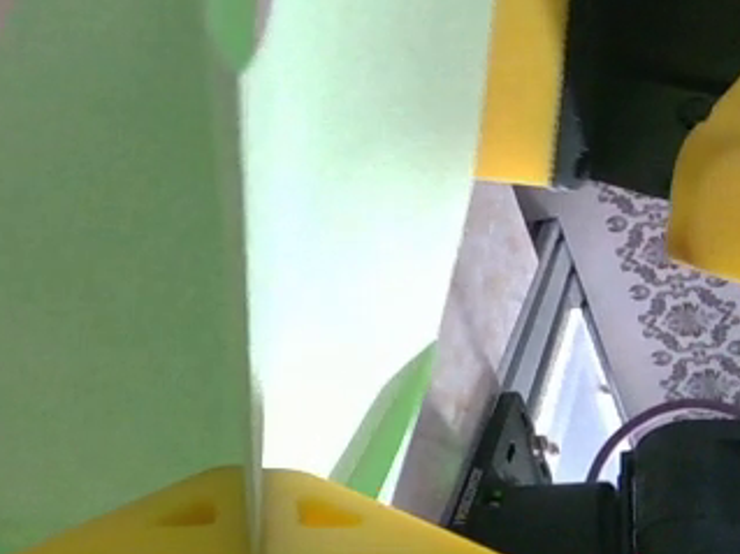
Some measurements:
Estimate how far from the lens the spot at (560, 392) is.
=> Estimated at 65.8cm.
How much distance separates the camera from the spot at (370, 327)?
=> About 14.8cm from the camera.
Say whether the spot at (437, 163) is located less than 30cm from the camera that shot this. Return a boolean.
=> true
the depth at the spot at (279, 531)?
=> It's about 7.9cm away.
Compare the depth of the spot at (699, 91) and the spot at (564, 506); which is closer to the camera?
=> The spot at (699, 91), I think.
